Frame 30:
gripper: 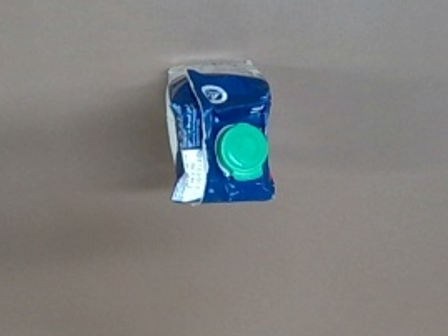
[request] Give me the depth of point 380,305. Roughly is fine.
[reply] around 64 centimetres
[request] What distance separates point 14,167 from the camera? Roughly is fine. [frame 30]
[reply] around 60 centimetres
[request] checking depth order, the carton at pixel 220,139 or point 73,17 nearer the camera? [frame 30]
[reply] the carton at pixel 220,139
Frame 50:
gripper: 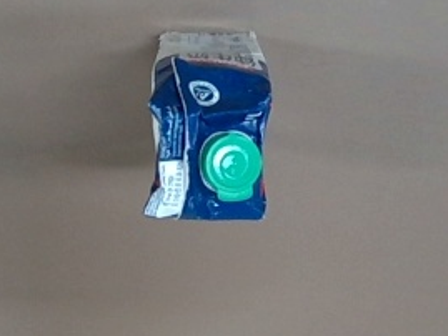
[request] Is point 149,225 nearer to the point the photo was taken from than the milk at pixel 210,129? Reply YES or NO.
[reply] NO
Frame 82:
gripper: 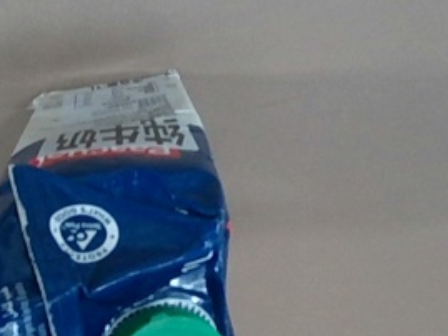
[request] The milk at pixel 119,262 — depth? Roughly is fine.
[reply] around 15 centimetres
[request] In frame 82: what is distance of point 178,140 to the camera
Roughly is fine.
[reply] around 21 centimetres
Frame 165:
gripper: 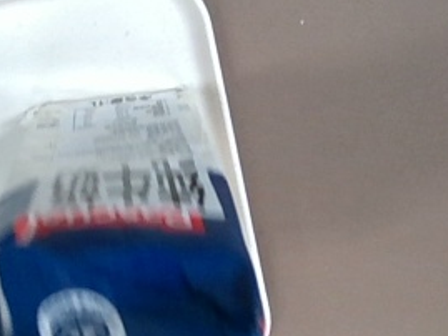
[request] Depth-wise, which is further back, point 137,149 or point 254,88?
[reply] point 254,88
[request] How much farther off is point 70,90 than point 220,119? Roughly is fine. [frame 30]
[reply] around 18 centimetres
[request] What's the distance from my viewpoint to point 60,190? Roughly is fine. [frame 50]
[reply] around 55 centimetres
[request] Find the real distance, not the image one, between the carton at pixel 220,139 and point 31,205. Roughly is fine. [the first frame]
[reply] around 28 centimetres
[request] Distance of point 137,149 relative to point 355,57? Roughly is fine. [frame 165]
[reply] around 15 centimetres
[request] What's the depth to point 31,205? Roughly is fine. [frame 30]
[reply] around 61 centimetres
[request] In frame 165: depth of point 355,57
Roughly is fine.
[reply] around 31 centimetres
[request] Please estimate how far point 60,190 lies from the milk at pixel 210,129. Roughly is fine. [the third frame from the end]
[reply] around 25 centimetres
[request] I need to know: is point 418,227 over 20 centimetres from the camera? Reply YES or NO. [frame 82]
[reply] YES
